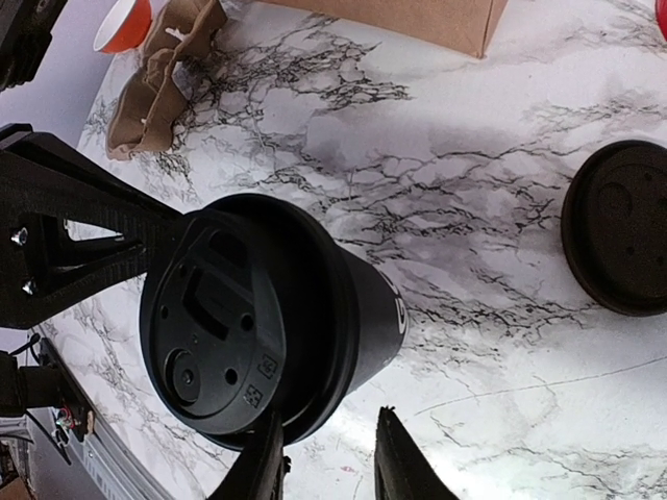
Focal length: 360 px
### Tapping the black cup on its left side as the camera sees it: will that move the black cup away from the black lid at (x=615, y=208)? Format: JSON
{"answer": "no"}

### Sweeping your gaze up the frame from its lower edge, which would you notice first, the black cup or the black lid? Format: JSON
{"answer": "the black cup"}

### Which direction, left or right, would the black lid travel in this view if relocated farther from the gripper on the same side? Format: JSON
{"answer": "right"}

